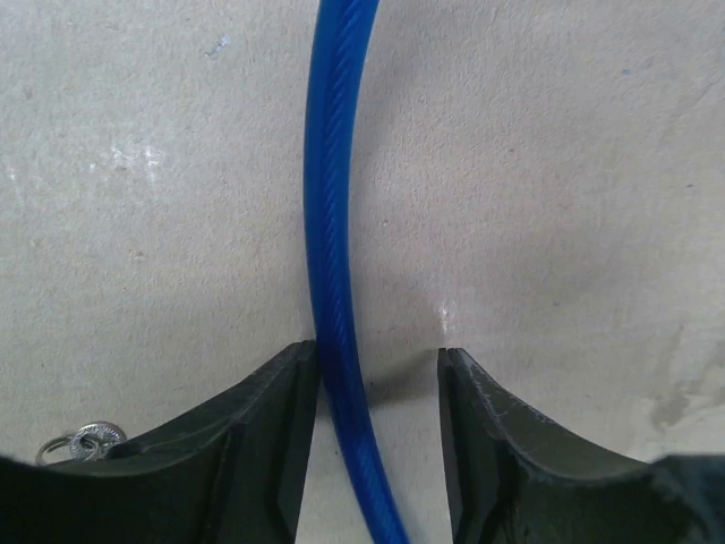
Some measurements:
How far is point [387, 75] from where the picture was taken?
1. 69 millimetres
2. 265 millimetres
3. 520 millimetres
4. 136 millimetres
4
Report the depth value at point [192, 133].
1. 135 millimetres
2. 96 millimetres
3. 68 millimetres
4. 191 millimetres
1
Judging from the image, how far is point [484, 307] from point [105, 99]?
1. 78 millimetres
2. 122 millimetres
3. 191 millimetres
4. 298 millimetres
2
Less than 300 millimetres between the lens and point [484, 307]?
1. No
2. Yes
2
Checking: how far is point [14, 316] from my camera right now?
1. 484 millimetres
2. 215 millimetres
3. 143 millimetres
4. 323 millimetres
3
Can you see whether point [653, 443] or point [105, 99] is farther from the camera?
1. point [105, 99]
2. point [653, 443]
2
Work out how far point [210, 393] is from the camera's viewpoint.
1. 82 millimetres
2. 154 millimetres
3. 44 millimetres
2
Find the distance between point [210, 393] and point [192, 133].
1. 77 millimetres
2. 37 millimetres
1
